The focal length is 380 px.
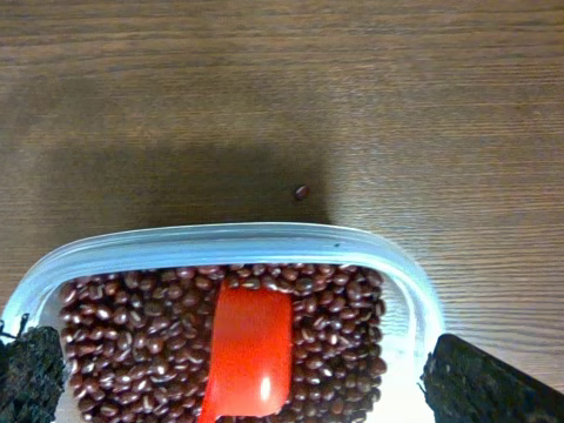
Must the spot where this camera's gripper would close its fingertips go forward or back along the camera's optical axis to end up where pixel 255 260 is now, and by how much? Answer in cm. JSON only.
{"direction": "forward", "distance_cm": 3.3}

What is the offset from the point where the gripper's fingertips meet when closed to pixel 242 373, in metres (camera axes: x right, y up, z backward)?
(-0.007, -0.026, -0.048)

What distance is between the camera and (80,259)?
12.1cm

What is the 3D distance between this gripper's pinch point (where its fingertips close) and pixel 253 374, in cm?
5.6

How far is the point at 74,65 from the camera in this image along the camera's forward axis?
172 mm

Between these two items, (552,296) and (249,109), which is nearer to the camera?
(249,109)

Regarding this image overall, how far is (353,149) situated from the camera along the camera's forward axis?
0.648ft

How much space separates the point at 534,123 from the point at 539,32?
44 millimetres

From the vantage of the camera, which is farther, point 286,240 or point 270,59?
point 270,59

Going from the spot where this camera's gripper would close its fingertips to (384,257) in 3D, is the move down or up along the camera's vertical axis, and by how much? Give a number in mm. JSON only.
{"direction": "up", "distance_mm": 19}

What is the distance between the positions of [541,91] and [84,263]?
0.23 metres

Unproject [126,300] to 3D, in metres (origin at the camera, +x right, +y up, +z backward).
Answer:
(-0.063, -0.036, -0.150)

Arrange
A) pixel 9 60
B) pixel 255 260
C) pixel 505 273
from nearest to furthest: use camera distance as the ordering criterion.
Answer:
pixel 255 260
pixel 9 60
pixel 505 273

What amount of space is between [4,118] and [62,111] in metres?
0.03

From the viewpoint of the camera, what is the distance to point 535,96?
7.97 inches

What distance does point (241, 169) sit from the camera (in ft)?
0.63

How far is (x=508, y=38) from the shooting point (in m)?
0.19

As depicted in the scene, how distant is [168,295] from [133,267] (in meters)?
0.03

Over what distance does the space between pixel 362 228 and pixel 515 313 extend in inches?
4.31

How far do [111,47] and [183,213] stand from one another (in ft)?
0.28

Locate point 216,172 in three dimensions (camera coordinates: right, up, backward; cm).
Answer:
(-3.3, 2.0, -19.2)

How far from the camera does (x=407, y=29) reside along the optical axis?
18.7 centimetres

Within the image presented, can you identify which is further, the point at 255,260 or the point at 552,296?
the point at 552,296

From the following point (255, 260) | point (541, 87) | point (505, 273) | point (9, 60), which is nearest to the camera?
point (255, 260)

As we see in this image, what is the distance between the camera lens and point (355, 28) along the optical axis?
0.603ft

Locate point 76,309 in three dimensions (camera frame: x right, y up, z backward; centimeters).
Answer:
(-8.3, -4.0, -14.8)

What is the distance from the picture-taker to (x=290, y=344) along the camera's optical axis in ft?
0.52
